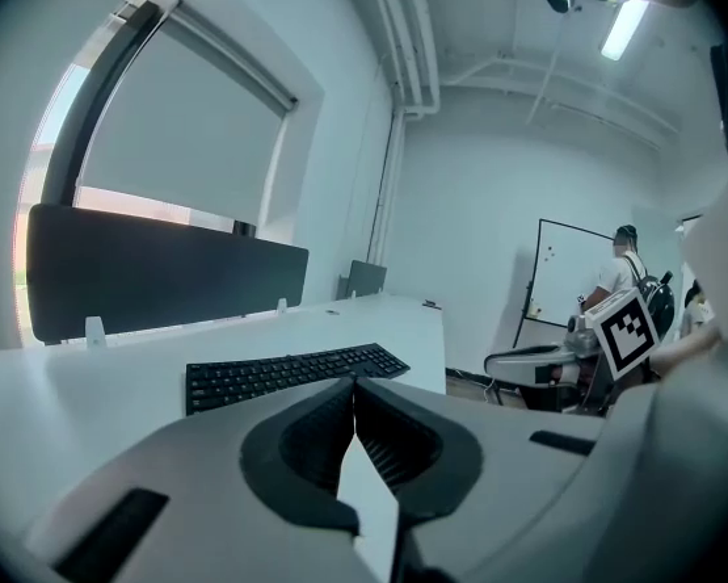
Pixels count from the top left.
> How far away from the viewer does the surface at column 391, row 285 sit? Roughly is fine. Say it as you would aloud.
Seven feet.
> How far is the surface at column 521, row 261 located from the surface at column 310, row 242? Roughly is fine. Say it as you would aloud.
Seven feet.
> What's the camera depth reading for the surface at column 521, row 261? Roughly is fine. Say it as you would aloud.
Six feet.
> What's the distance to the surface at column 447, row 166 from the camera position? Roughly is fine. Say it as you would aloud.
Six feet.
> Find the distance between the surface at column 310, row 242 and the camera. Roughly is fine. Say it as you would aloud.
Three feet.
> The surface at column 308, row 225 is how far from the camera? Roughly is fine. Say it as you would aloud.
Three feet.
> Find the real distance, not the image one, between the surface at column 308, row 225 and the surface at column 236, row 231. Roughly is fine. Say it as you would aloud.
One foot.
